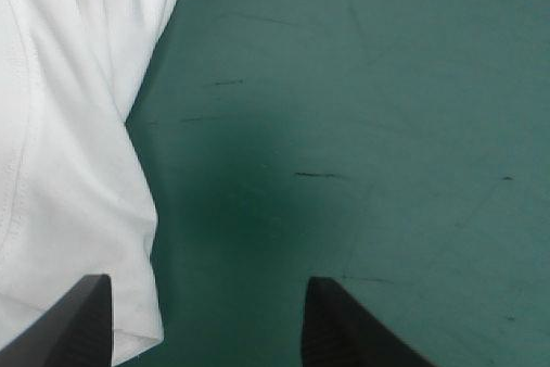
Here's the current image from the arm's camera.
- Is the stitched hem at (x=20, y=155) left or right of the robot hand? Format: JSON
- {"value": "left"}
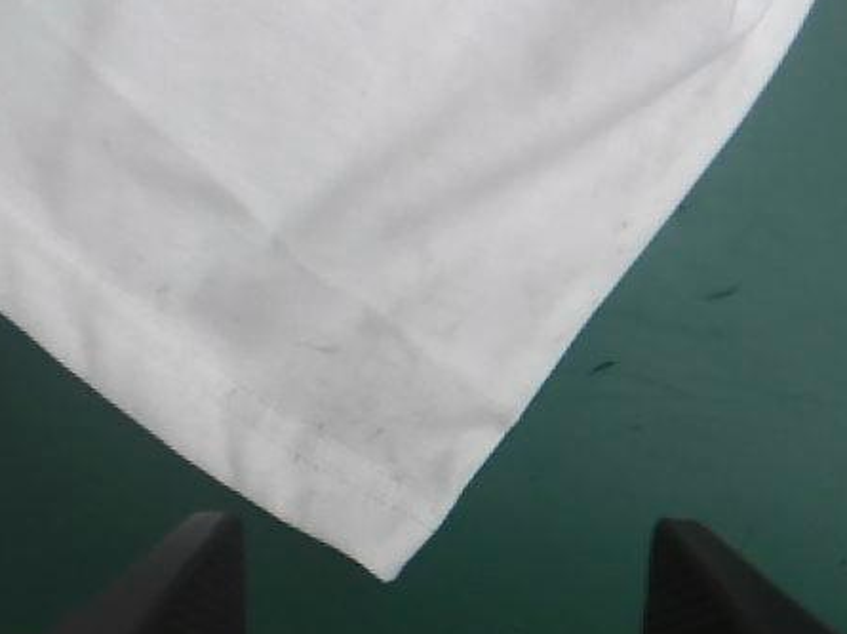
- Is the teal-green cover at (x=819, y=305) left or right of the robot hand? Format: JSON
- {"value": "right"}
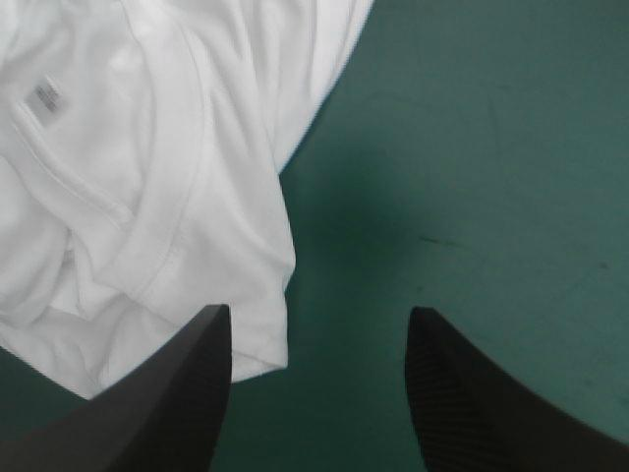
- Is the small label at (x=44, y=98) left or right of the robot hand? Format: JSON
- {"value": "left"}
